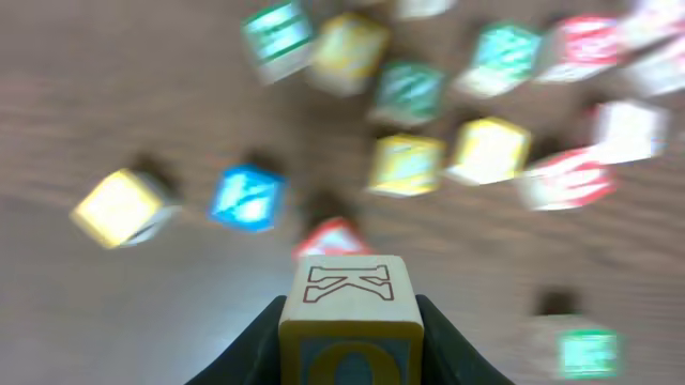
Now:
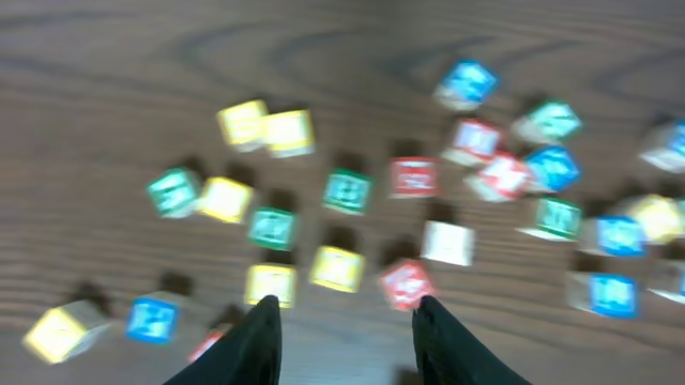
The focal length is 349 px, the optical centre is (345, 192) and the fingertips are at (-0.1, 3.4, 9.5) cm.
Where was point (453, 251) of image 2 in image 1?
[636, 139]
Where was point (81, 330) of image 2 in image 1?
[154, 203]
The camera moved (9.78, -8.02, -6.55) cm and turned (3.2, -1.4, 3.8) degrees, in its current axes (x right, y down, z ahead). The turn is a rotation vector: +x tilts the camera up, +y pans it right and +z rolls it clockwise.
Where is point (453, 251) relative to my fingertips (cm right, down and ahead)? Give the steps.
Match in image 1: (636, 139)
Lens distortion: small
Without the rotation = (636, 139) rotated by (-3.2, 1.4, -3.8) degrees = (645, 138)
Parallax in x = 645 - 453 = 192 px
Pixels from centre = 645 - 345 = 300 px
Depth = (focal length * move right - pixels from centre * move ahead) / parallax = (349 * 9.78 - 300 * (-6.55)) / 192 = (3413.22 - (-1965)) / 192 = 5378.22 / 192 = 28.0 cm
Right of the camera = (x - centre x) * depth / focal length = (453 - 345) * 28.0 / 349 = 8.7 cm
Down from the camera = (y - centre y) * depth / focal length = (251 - 192) * 28.0 / 349 = 4.7 cm
From the fingertips = (right, down, depth) - fingertips = (8.7, 4.7, 28.0) - (-0.1, 3.4, 9.5) = (8.8, 1.3, 18.5) cm
Between the fingers? no
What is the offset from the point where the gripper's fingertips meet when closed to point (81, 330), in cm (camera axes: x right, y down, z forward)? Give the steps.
Match in image 1: (154, 203)
Lens distortion: small
Without the rotation = (154, 203) rotated by (-3.2, 1.4, -3.8) degrees = (166, 235)
Parallax in y = 235 - 330 = -95 px
Pixels from centre = 235 - 192 = 43 px
Depth = (focal length * move down - pixels from centre * move ahead) / parallax = (349 * (-8.02) - 43 * (-6.55)) / (-95) = (-2798.98 - (-281.65)) / (-95) = -2517.33 / (-95) = 26.5 cm
Right of the camera ~ -20.3 cm
Down from the camera ~ 10.7 cm
From the fingertips = (right, down, depth) - fingertips = (-20.3, 10.7, 26.5) - (-0.1, 3.4, 9.5) = (-20.2, 7.3, 17.0) cm
Between the fingers? no
